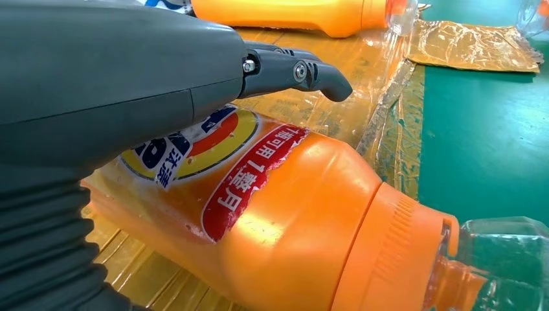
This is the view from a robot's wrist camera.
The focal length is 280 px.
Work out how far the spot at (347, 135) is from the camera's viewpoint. Looking through the camera, the spot at (347, 135) is about 22.4 cm away.
